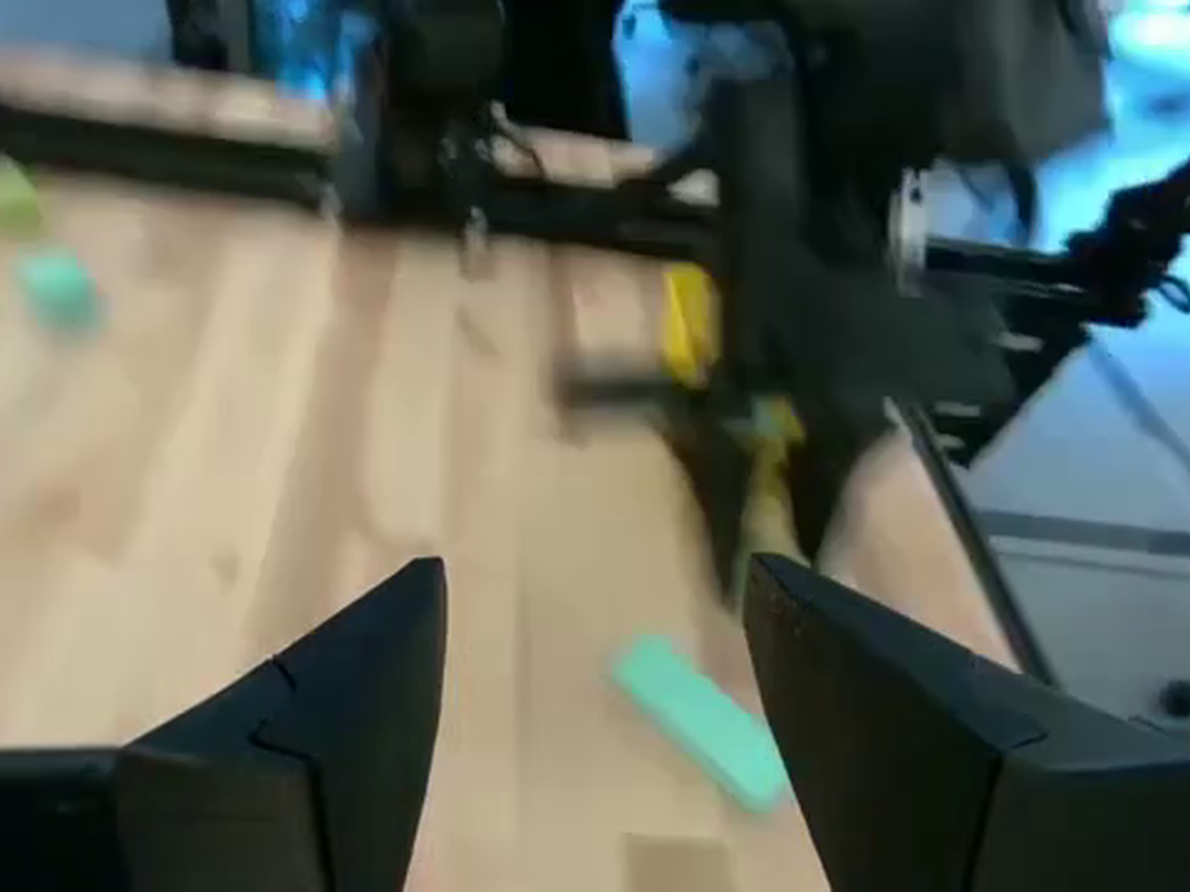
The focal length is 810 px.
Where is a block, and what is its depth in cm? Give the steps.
Position in the image: (725, 739)
Edges: (682, 747), (729, 696)
Apparent size = √((729 − 682)² + (747 − 696)²) = 69 px
Real size ≈ 3.3 cm
Distance from the camera = focal length × real size / apparent size = 810 × 3.3 / 69 = 38.7 cm
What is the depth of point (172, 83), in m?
0.701
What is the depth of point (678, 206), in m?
0.672
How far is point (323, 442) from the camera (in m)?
0.458
